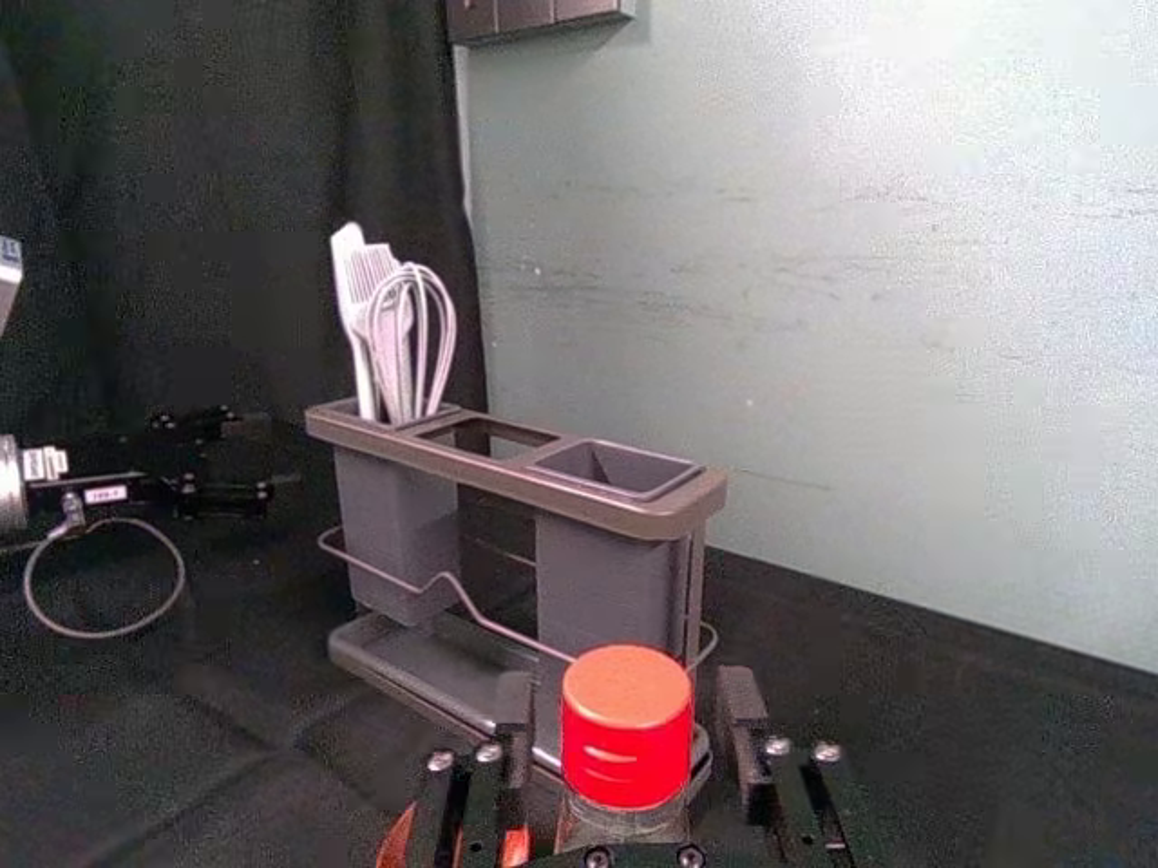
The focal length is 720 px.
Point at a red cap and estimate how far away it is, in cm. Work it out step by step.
Location: (628, 727)
Edges: (627, 644), (627, 812)
Apparent size = 812 - 644 = 168 px
Actual size ~ 3.5 cm
Depth = focal length * actual size / apparent size = 720 * 3.5 / 168 = 15.0 cm
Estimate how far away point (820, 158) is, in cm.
73.1
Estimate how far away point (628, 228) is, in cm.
88.1
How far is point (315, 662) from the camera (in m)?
0.438
